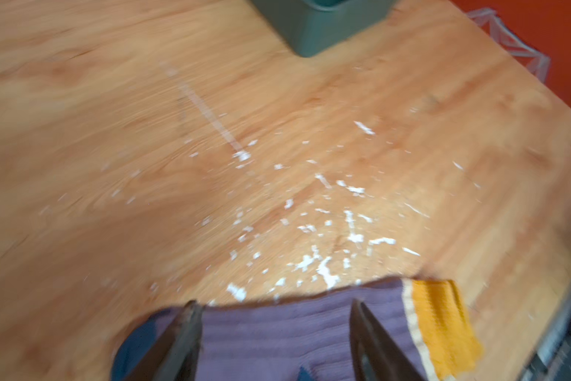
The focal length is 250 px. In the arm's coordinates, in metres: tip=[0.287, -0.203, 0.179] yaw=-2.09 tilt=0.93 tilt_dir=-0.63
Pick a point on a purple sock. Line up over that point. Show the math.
Purple sock: pixel (277, 341)
Spot straight below the gripper: (244, 307)
Offset right in the image ≈ 0.031 m
Offset up in the image ≈ -0.025 m
Image right, in the arm's axes = (cos(yaw), sin(yaw)) = (cos(-2.09), sin(-2.09)) = (-0.496, -0.868)
Image up, in the arm's axes = (-sin(yaw), cos(yaw)) = (0.868, -0.496)
Move = offset right × image right + offset up × image up = 0.031 × (-0.496, -0.868) + (-0.025) × (0.868, -0.496) = (-0.037, -0.015) m
Target = tip + move = (0.287, -0.203) + (-0.037, -0.015) = (0.250, -0.218) m
Length of the move = √((-0.037)² + (-0.015)²) = 0.040 m
Already lined up (within 0.02 m)? 0.040 ≥ 0.02, so no
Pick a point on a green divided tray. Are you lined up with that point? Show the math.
Green divided tray: pixel (334, 20)
Spot straight below the gripper: (244, 307)
Offset right in the image ≈ 0.102 m
Offset up in the image ≈ 0.317 m
Image right, in the arm's axes = (cos(yaw), sin(yaw)) = (cos(-2.09), sin(-2.09)) = (-0.496, -0.868)
Image up, in the arm's axes = (-sin(yaw), cos(yaw)) = (0.868, -0.496)
Move = offset right × image right + offset up × image up = 0.102 × (-0.496, -0.868) + 0.317 × (0.868, -0.496) = (0.225, -0.246) m
Target = tip + move = (0.287, -0.203) + (0.225, -0.246) = (0.512, -0.449) m
Length of the move = √(0.225² + (-0.246)²) = 0.333 m
Lined up (within 0.02 m)? 0.333 ≥ 0.02, so no
